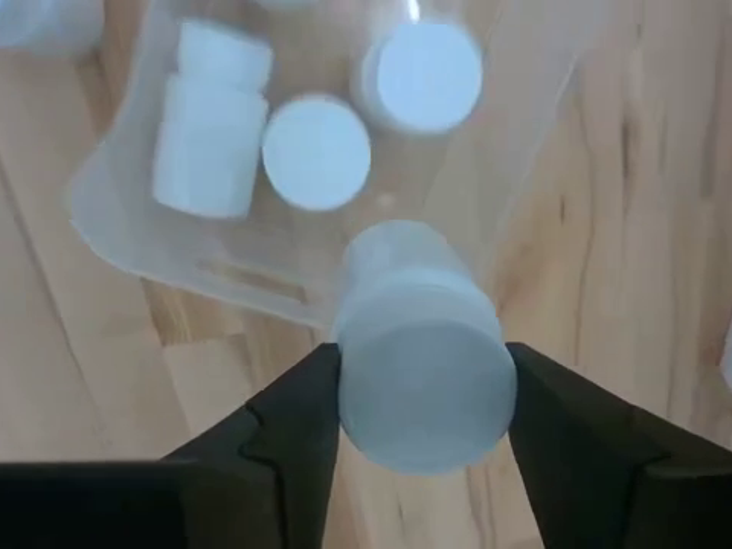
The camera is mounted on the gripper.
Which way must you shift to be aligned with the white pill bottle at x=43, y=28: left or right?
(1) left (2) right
1
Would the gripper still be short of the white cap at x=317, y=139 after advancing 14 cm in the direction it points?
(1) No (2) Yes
1
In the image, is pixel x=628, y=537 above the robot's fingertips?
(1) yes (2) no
2
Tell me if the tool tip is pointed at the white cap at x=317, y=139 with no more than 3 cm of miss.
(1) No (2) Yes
1
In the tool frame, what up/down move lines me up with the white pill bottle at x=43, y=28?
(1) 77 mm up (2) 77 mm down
1
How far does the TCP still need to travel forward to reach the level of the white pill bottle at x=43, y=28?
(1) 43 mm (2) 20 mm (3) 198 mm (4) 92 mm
4
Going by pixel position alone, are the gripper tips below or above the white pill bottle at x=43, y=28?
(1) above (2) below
2
